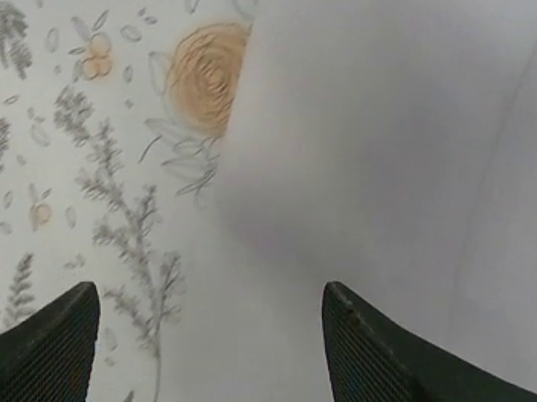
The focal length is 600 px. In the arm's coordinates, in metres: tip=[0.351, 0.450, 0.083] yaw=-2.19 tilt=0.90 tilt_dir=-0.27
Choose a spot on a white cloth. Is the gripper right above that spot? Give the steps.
White cloth: pixel (466, 134)
Going straight down, the gripper lands at: (283, 267)
Gap right in the picture ≈ 0.057 m
Gap up in the picture ≈ 0.043 m
Picture right, in the arm's axes = (cos(yaw), sin(yaw)) = (cos(-2.19), sin(-2.19)) = (-0.580, -0.814)
Picture up, in the arm's axes = (-sin(yaw), cos(yaw)) = (0.814, -0.580)
Move = gap right * picture right + gap up * picture up = 0.057 * (-0.580, -0.814) + 0.043 * (0.814, -0.580) = (0.002, -0.071) m
Target = tip + move = (0.351, 0.450) + (0.002, -0.071) = (0.353, 0.379) m
Distance to move = sqrt(0.002^2 + (-0.071)^2) = 0.071 m
Lined up (within 0.02 m)? 0.071 >= 0.02, so no
